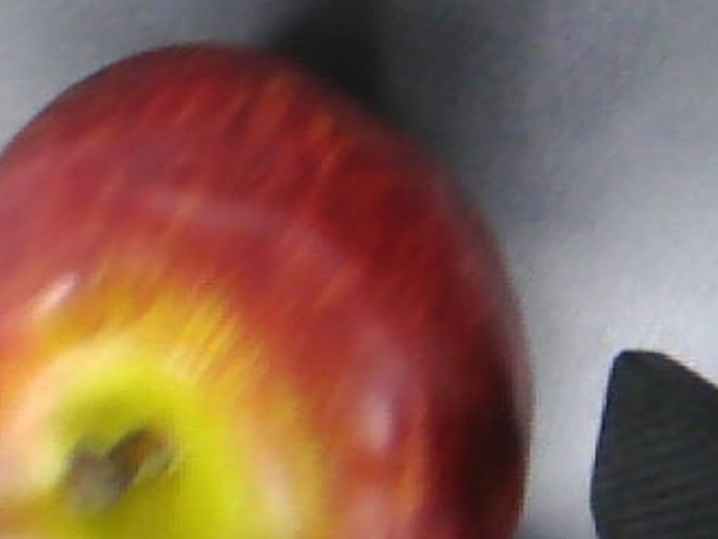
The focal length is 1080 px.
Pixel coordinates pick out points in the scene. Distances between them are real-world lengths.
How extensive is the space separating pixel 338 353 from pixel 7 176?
0.138 feet

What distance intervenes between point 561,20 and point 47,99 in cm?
8.5

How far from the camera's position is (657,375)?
117mm

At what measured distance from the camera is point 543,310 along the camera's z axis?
0.18 metres

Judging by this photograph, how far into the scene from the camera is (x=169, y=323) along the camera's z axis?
10.4 cm

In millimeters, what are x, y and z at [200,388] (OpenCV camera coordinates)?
(-15, 11, 105)

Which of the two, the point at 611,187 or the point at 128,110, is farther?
the point at 611,187

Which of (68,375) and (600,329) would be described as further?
(600,329)

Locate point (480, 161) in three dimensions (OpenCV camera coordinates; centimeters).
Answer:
(1.9, -1.7, 17.7)

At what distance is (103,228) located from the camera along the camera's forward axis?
0.11 m

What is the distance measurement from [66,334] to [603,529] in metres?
0.06

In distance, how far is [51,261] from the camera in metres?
0.11

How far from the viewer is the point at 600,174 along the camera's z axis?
177 mm

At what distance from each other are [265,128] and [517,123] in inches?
2.71

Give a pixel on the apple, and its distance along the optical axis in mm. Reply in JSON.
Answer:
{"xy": [211, 371], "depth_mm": 105}

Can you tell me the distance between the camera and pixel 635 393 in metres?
0.11

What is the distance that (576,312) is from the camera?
183mm
